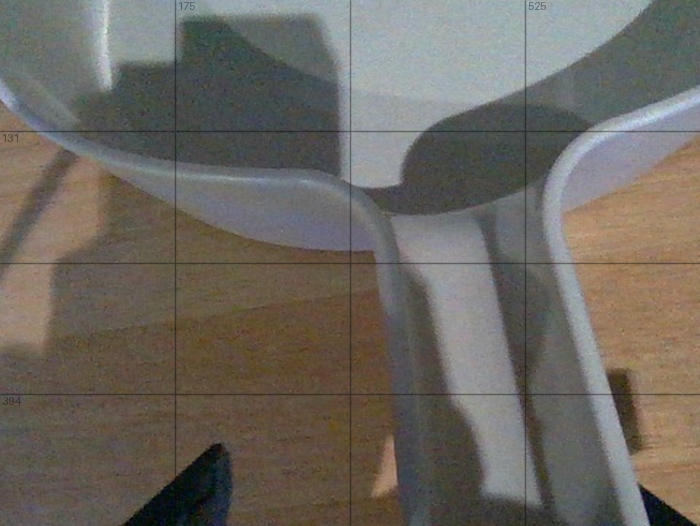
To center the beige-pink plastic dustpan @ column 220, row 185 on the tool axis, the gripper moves 0.031 m to the left and 0.043 m up.
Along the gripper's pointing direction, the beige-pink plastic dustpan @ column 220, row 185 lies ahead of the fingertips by 0.026 m.
